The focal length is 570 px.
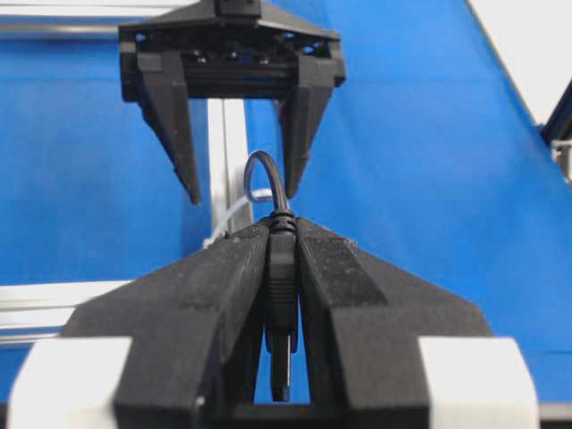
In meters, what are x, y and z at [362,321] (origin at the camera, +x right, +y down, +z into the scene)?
(0.011, 0.014, 0.071)

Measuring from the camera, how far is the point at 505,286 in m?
0.411

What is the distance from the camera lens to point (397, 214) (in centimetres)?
44.9

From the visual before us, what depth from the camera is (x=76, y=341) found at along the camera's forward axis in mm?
68

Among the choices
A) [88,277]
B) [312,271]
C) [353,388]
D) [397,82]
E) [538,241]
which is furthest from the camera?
[397,82]

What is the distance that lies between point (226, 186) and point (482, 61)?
0.337 metres

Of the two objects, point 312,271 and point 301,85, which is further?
point 301,85

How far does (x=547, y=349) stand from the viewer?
379 mm

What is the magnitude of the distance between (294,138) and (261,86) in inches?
1.34

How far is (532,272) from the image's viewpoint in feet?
1.380

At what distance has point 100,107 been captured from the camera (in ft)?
1.610

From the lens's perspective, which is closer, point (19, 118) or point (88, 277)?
point (88, 277)

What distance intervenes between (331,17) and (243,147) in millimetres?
253

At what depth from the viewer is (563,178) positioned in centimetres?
49.0

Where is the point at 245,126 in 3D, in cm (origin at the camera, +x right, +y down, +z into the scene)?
(-2.7, -7.3, 49.3)

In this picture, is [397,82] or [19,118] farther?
[397,82]

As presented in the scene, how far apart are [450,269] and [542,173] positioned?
146mm

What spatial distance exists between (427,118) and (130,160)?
27.0 centimetres

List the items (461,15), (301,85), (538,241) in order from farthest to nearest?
1. (461,15)
2. (538,241)
3. (301,85)

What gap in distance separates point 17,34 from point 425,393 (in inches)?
22.30

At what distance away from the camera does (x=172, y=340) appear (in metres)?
0.068

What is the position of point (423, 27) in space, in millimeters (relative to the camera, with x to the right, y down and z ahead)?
(163, -203, 628)

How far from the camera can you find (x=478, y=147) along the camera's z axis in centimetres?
50.6
